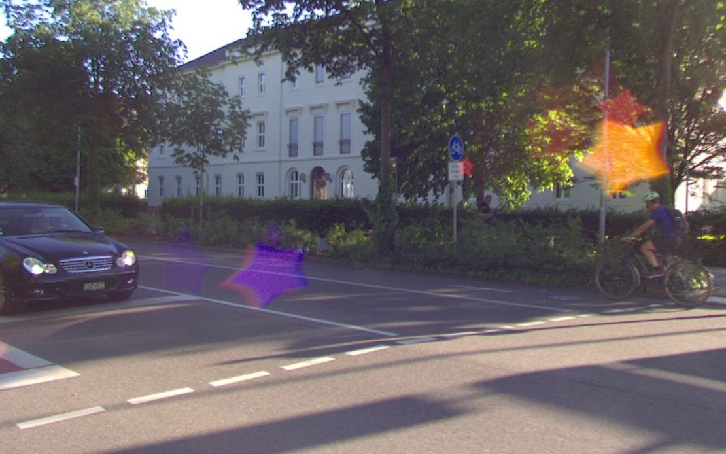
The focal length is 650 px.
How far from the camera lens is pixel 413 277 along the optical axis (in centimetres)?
1422

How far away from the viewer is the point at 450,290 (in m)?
11.7

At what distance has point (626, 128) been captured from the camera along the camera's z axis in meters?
22.5

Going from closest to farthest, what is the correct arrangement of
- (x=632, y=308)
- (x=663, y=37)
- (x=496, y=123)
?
1. (x=632, y=308)
2. (x=663, y=37)
3. (x=496, y=123)

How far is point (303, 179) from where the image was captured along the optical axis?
48.9 m

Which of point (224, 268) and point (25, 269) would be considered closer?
point (25, 269)

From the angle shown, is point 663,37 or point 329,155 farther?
point 329,155

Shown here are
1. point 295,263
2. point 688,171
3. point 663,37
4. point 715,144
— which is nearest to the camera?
point 663,37

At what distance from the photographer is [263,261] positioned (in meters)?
17.7

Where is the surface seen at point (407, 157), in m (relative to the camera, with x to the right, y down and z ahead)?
(1.67, -2.55, 24.30)

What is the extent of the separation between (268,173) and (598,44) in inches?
1612

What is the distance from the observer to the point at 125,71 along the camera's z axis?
28789 mm

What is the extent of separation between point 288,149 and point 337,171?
226 inches

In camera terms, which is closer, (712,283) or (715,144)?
(712,283)

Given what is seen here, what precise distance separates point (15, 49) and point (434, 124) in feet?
52.8

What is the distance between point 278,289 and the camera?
436 inches

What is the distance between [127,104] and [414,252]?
15.9 m

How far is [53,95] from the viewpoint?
26612mm

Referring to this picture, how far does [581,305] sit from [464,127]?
1331 centimetres

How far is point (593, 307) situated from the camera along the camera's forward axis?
9677 millimetres

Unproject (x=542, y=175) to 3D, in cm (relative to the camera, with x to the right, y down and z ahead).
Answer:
(655, -183, 2371)

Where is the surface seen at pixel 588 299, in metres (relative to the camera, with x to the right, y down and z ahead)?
(3.63, 1.13, 10.57)

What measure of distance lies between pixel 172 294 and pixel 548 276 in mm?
7308
